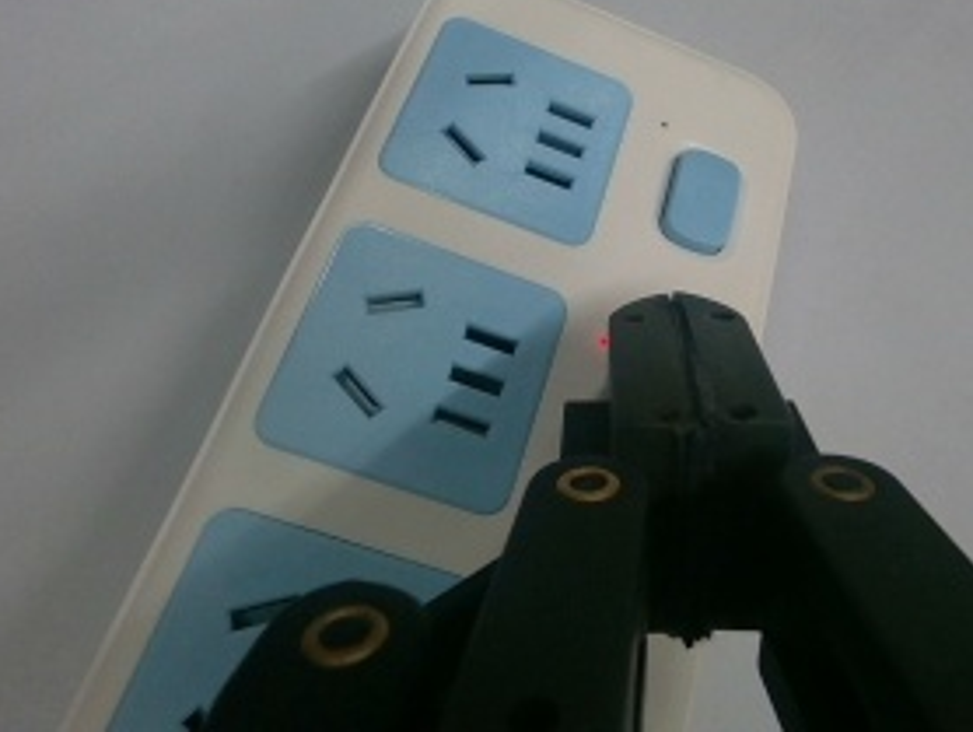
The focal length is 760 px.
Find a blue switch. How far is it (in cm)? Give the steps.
Position in the image: (701, 201)
Endpoints: (666, 193), (734, 210)
Apparent size = sqrt((734 - 666)**2 + (210 - 193)**2) = 70 px
Physical size ~ 1.2 cm
Distance = focal length * physical size / apparent size = 760 * 1.2 / 70 = 13.0 cm
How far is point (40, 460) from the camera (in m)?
0.115
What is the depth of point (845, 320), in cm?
16.3
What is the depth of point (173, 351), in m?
0.125
